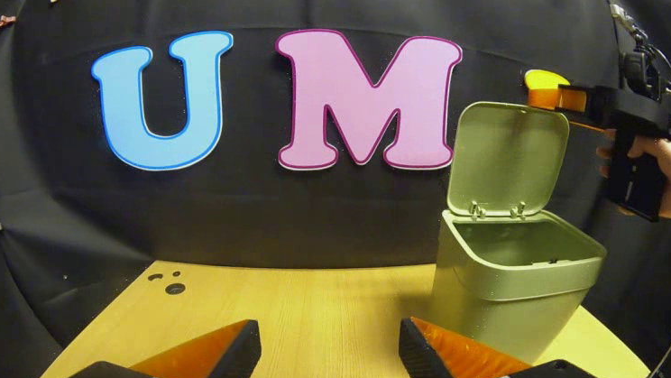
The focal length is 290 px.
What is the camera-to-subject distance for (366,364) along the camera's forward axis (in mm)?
403

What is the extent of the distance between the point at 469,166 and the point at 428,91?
0.225 meters

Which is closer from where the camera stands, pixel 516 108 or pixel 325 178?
pixel 516 108

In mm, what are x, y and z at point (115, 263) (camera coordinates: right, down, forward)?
(-624, 238, 623)

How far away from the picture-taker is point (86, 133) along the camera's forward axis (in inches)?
18.11

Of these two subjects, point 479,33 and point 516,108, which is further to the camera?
point 479,33

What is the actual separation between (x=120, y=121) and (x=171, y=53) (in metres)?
0.193

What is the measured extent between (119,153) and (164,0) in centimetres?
38.4

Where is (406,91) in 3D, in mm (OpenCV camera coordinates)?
(139, -215, 522)

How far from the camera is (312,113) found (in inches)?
20.49

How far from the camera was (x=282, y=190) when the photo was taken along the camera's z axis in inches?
22.95

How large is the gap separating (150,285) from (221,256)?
0.746 ft

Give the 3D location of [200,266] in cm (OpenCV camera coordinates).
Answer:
(-37.2, 24.3, 71.1)

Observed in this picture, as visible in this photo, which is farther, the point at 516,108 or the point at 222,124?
the point at 222,124

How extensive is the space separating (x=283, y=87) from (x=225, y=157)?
19.1cm

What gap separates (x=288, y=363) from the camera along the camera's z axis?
405 mm

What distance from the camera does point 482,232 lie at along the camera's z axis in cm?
43.0

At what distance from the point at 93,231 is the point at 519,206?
0.970m

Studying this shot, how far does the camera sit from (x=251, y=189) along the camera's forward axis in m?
0.574

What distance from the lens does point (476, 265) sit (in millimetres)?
269

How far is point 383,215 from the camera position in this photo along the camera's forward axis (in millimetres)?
631
